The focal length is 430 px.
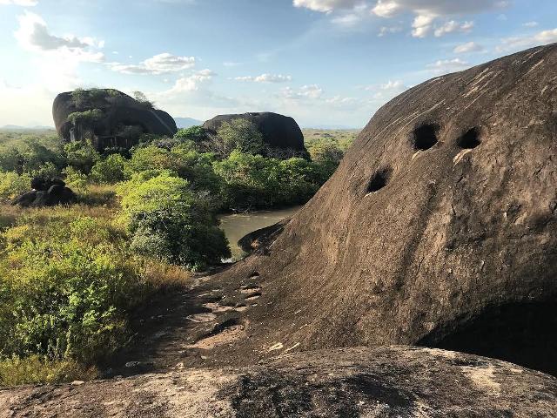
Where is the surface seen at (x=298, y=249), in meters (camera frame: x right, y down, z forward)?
(0.52, 1.08, 11.30)

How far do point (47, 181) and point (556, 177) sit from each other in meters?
25.6

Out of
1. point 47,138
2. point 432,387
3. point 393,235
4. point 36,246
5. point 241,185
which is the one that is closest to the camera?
point 432,387

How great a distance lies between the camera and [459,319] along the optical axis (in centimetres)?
586

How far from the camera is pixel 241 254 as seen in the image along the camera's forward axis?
18.7 metres

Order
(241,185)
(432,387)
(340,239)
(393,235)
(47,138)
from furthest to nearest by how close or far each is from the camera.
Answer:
(47,138) > (241,185) > (340,239) > (393,235) > (432,387)

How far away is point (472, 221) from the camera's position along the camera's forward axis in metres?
6.19

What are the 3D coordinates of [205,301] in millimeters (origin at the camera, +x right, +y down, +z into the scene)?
(-1879, 2396, 11000)

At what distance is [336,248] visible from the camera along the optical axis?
29.9 feet

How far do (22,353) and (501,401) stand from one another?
815 cm

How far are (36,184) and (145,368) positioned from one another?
2011 cm

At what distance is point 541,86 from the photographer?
6.74 meters

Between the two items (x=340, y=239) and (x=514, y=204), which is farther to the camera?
(x=340, y=239)

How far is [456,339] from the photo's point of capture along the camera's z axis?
5.90 meters

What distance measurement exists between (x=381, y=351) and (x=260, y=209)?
91.3 ft

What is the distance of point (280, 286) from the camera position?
10172mm

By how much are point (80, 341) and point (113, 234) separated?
8198mm

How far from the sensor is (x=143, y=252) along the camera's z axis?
48.5 feet

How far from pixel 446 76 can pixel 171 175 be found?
1648 centimetres

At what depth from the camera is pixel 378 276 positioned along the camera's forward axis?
22.7ft

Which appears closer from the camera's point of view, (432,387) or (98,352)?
(432,387)

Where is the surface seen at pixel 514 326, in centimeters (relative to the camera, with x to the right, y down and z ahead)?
(326, 161, 586)

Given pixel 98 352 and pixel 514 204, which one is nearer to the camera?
pixel 514 204
